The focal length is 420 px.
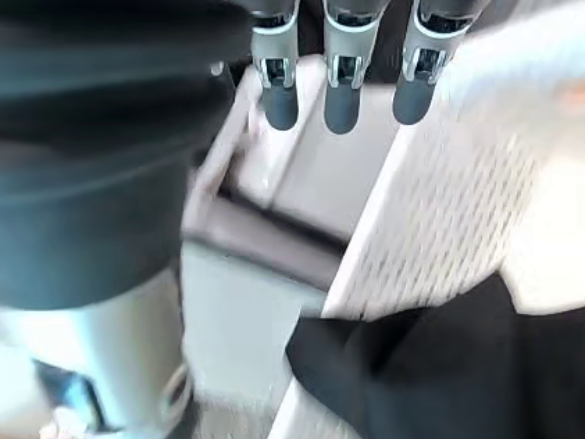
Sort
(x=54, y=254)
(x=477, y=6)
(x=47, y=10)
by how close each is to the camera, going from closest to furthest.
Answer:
(x=47, y=10) < (x=54, y=254) < (x=477, y=6)

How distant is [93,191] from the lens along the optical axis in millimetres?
65

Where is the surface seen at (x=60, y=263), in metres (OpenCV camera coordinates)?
(-0.039, 0.007, 0.073)

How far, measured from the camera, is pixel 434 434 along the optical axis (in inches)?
7.01

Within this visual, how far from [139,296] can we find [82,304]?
1.4 cm

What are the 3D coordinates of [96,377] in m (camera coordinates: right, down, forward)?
(-0.047, 0.038, 0.104)

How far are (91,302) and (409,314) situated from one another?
0.160 metres

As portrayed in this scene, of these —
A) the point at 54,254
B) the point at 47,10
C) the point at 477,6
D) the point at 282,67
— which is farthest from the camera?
the point at 282,67

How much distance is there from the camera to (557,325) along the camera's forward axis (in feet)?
0.617

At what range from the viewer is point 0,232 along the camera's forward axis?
0.066 metres

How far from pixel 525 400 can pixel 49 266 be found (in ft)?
0.624

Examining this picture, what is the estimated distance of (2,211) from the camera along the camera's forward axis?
0.208ft

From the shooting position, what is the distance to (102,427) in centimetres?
11.3

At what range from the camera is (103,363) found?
0.334 feet

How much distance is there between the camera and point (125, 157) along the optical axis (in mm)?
62

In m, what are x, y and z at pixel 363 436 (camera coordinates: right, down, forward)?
(0.033, 0.101, 0.197)

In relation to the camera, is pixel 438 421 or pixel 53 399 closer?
pixel 53 399

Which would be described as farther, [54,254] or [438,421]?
[438,421]

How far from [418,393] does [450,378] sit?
1.5 centimetres

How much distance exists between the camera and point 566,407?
0.171m

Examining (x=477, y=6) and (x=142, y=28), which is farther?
(x=477, y=6)

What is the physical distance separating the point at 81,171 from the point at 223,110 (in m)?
0.028

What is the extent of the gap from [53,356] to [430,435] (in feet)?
0.496
